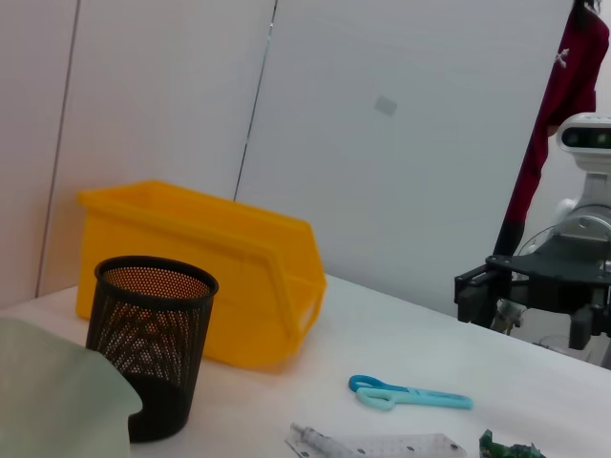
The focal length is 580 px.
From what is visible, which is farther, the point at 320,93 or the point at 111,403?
the point at 320,93

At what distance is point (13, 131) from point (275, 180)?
0.472 m

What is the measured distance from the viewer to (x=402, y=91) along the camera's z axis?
32.69 inches

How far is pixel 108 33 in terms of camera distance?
21.51 inches

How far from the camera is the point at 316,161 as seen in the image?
88.3 cm

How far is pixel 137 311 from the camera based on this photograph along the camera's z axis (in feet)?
1.189

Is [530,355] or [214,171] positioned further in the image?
[214,171]

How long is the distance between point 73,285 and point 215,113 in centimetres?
30.7

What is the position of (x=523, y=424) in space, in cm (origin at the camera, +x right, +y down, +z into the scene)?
(20.7, 17.8, 54.3)

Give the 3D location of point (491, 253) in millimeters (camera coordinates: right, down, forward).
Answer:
(273, 31, 830)

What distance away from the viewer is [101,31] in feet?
1.760

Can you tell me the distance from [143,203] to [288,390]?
0.253 metres

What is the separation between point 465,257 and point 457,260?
12mm

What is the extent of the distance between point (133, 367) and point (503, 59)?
0.648 metres

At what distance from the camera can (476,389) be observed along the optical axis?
1.947 feet

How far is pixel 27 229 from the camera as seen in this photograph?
52.5cm

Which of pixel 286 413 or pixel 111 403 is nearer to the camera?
pixel 111 403

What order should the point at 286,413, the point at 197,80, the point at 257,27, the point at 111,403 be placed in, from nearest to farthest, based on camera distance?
1. the point at 111,403
2. the point at 286,413
3. the point at 197,80
4. the point at 257,27

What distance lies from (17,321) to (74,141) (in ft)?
0.722

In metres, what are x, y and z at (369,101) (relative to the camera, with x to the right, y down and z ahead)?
(0.103, -0.189, 0.846)

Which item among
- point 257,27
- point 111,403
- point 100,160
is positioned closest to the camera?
point 111,403

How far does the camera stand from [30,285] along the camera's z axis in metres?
0.550

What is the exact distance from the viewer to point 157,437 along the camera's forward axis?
0.390 metres
